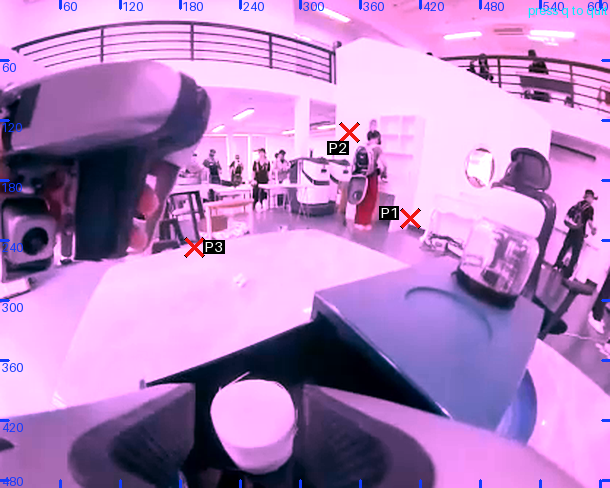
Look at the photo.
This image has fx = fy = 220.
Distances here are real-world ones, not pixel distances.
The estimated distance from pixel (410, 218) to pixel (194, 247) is 3.97 m.
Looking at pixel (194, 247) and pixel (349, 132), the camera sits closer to pixel (194, 247).
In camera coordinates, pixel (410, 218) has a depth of 3.85 m.
